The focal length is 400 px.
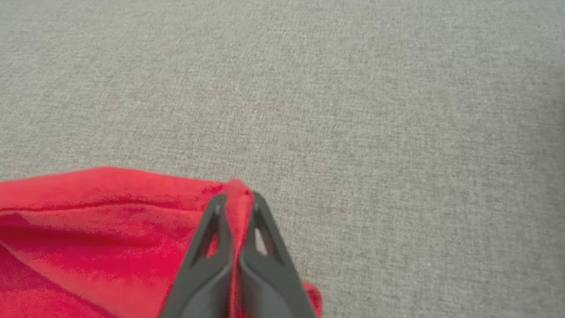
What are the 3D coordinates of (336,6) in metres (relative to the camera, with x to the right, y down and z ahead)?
(0.035, -0.100, 0.277)

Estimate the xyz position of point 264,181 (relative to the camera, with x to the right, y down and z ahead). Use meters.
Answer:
(-0.008, 0.010, 0.181)

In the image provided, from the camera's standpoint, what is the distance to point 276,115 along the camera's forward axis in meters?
0.21

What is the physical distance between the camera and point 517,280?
0.500ft

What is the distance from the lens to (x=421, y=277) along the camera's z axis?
153 mm

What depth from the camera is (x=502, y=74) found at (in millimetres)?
219

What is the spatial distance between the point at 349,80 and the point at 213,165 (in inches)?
3.40

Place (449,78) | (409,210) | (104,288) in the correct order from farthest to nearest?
(449,78) → (409,210) → (104,288)

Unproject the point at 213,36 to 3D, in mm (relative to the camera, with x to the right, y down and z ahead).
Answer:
(-44, -78, 256)

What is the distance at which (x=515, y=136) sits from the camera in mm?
192

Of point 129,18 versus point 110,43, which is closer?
point 110,43

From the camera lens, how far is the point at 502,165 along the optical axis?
183mm

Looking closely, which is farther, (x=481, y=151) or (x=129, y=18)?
(x=129, y=18)

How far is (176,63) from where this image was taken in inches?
9.38

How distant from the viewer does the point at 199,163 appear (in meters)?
0.19

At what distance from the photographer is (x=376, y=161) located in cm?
18.6

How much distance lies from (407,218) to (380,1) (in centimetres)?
17.0

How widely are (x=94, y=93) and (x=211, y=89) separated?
7.1 centimetres

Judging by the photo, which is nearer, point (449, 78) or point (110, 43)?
point (449, 78)

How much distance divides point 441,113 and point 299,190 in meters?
0.08

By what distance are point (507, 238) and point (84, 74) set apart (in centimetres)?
23.4

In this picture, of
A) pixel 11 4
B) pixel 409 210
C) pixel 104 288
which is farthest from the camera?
pixel 11 4

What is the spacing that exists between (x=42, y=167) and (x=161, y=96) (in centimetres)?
7.3
